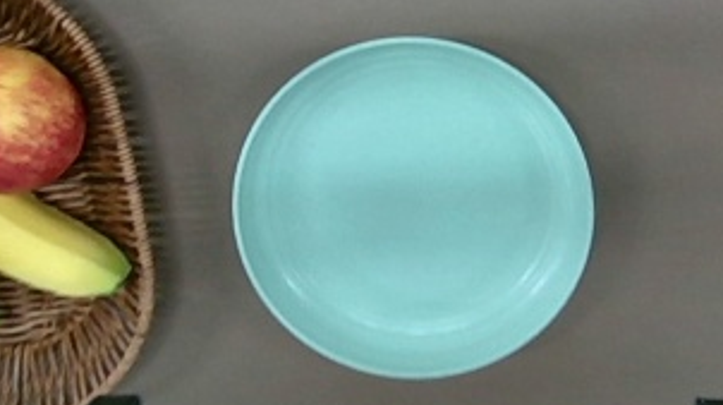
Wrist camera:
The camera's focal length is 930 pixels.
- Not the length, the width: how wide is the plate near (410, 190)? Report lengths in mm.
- 197 mm
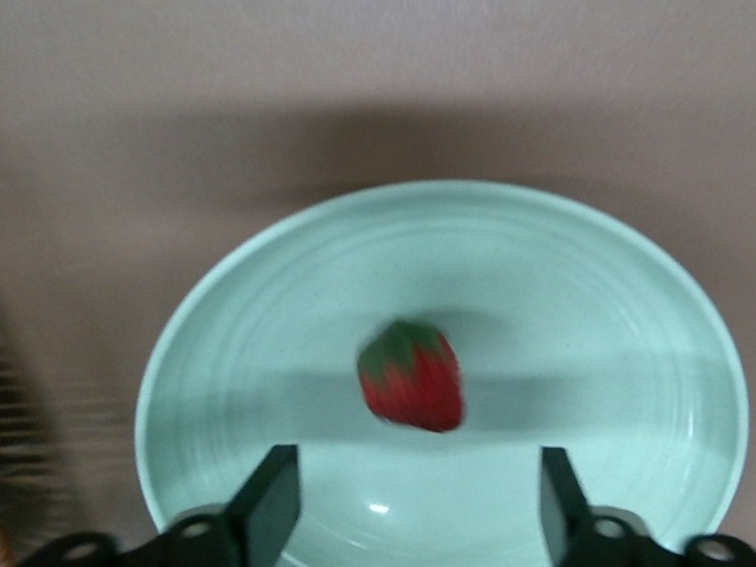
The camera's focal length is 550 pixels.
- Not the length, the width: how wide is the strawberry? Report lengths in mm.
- 30 mm
